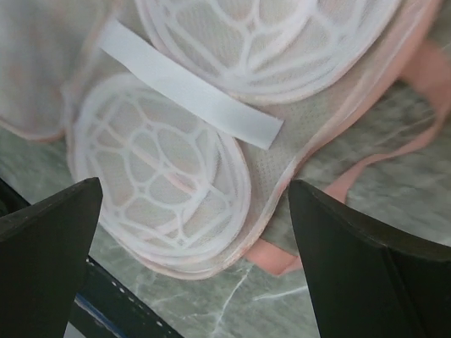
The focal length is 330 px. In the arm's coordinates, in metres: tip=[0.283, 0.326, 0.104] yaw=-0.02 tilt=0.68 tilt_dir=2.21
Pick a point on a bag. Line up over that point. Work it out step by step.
Bag: pixel (195, 69)
Spot straight below the gripper: (258, 130)
Offset right in the picture: about -0.047 m
Offset up in the picture: about 0.039 m
Picture right, in the arm's axes = (cos(yaw), sin(yaw)) = (cos(-0.02), sin(-0.02)) = (1.000, -0.020)
Picture up, in the arm's axes = (-sin(yaw), cos(yaw)) = (0.020, 1.000)
Move = offset right * picture right + offset up * picture up = -0.047 * (1.000, -0.020) + 0.039 * (0.020, 1.000) = (-0.046, 0.040) m
Target = tip + move = (0.283, 0.326) + (-0.046, 0.040) = (0.237, 0.366) m
Length of the move = sqrt((-0.046)^2 + 0.040^2) = 0.061 m
Already lined up (within 0.02 m)? 0.061 >= 0.02, so no
